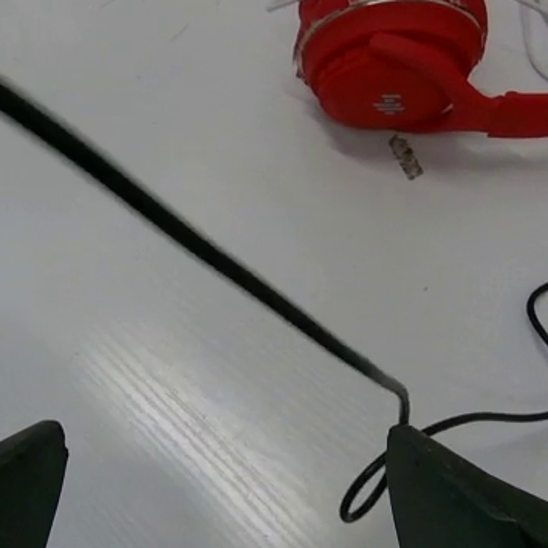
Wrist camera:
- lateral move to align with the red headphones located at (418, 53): Right: 8.2 centimeters
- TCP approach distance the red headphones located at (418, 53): 19.9 centimeters
